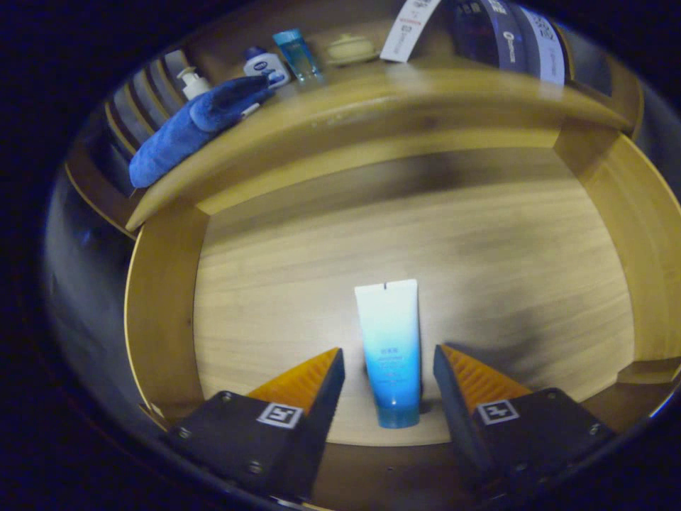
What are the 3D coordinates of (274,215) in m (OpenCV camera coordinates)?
(-0.076, -0.052, 0.255)

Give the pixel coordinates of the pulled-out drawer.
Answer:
(162, 313)

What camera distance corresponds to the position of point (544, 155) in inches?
6.55

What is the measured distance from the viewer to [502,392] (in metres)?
0.067

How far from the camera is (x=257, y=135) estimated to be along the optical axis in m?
0.138

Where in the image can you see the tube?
(390, 348)

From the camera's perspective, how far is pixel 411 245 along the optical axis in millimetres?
183

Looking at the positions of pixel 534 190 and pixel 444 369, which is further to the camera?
pixel 534 190

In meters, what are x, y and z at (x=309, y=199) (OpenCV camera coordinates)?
(-0.035, -0.068, 0.244)

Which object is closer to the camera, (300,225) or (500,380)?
(500,380)

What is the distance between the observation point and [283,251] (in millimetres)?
229

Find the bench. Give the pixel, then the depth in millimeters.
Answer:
(385,106), 101 millimeters

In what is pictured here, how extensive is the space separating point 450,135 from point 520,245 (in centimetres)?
14.2

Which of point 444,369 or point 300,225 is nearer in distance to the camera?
point 444,369

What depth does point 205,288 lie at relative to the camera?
0.258 meters

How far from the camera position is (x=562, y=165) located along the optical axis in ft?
0.501

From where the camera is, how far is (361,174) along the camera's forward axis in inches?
9.20

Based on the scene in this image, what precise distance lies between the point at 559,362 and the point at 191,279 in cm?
40.6

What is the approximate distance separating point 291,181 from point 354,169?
75 mm

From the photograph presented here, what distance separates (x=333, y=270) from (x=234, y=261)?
0.131 metres
